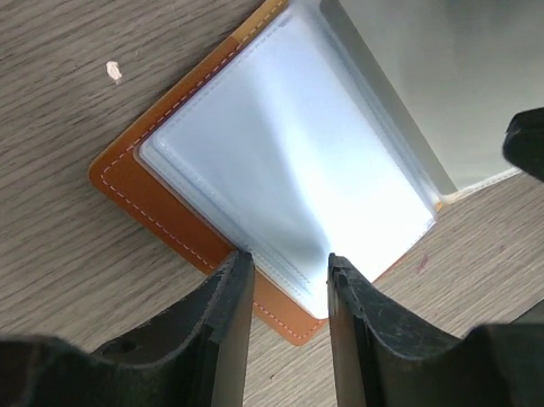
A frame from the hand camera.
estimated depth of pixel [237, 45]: 12.9 centimeters
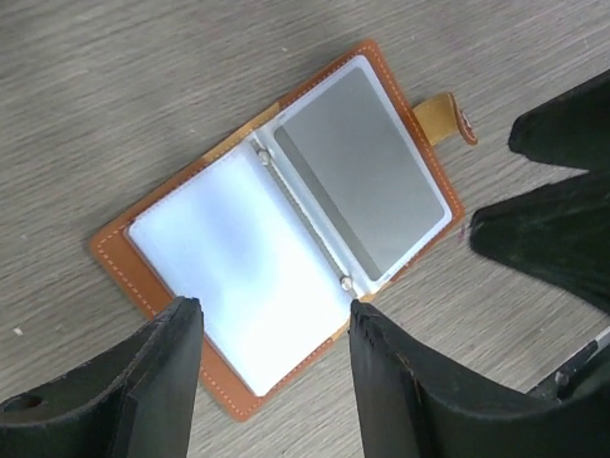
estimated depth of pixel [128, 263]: 19.4 centimeters
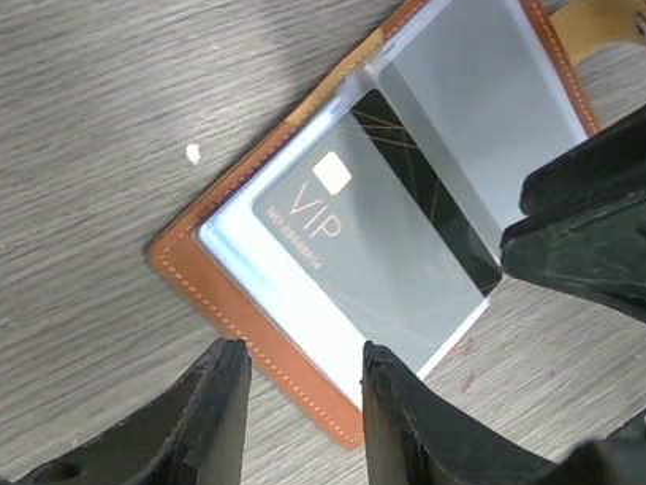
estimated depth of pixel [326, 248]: 19.6 centimeters
